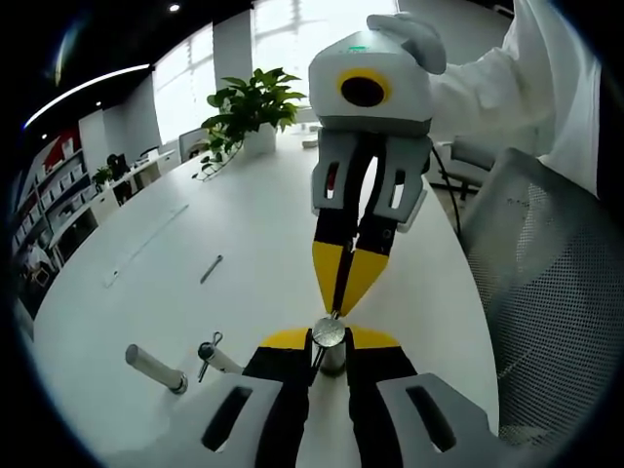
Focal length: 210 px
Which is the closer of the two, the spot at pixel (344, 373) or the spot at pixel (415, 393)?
spot at pixel (415, 393)
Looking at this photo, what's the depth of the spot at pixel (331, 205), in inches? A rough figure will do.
5
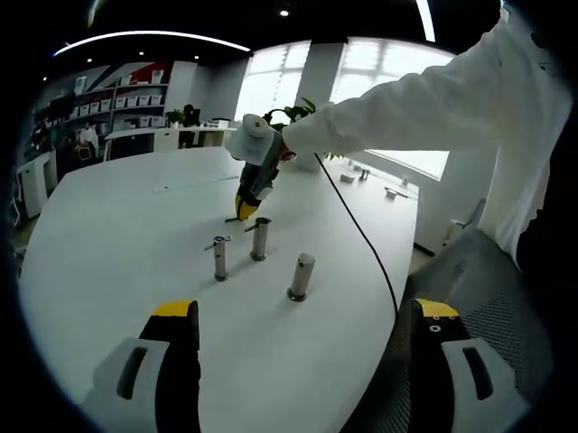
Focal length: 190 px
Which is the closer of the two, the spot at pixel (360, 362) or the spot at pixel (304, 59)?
spot at pixel (360, 362)
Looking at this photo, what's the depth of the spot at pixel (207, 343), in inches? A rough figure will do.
6
